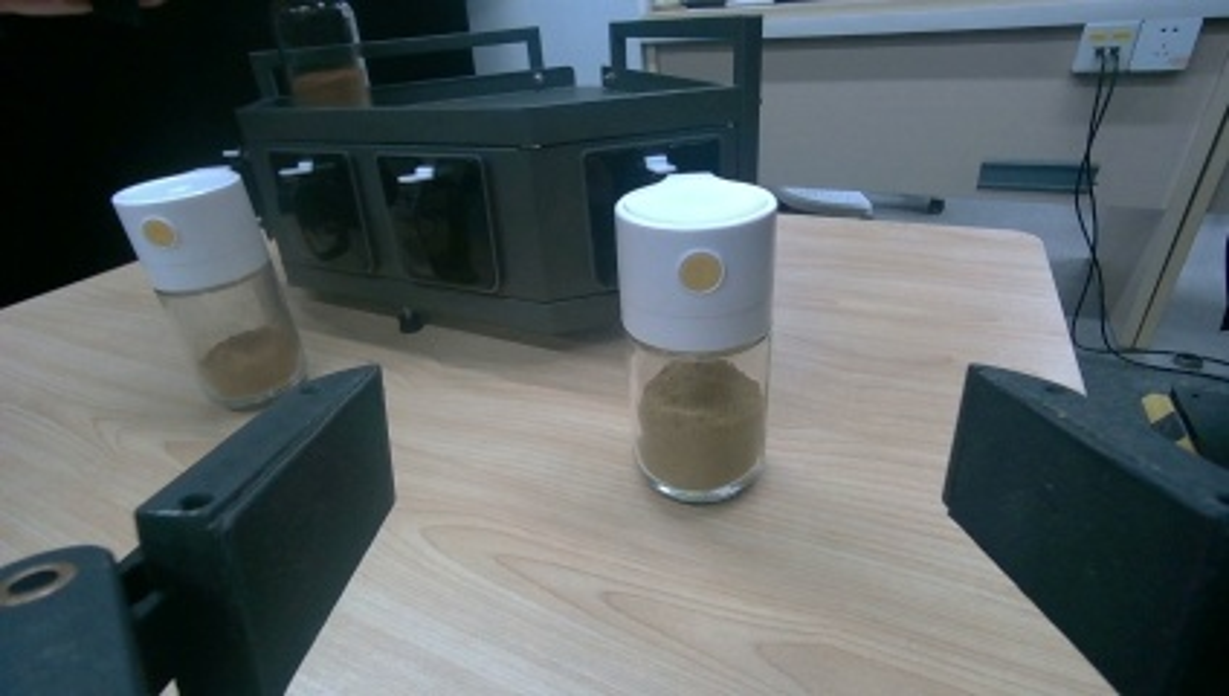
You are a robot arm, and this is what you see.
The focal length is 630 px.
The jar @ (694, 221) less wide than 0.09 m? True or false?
true
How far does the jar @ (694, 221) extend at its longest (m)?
approximately 0.141 m
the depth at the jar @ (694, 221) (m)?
approximately 0.226 m
